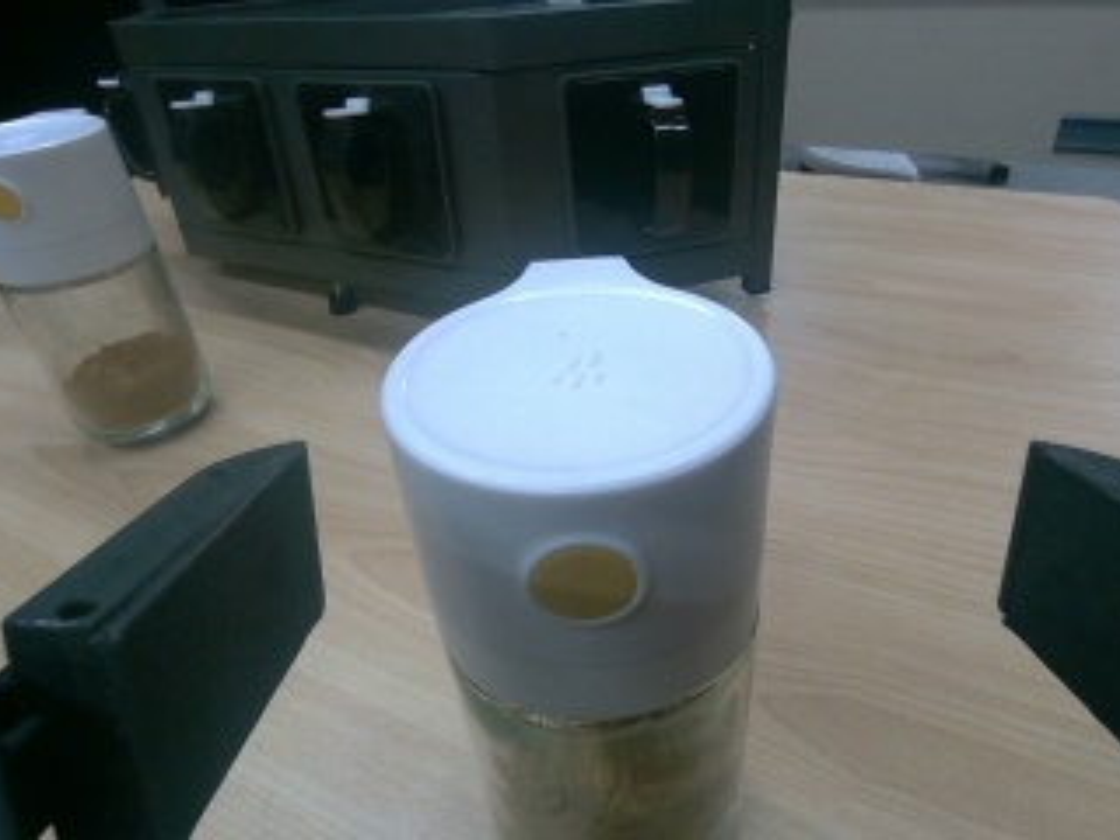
* **width (the white-capped jar at x=29, y=173):** 6.1 centimeters.
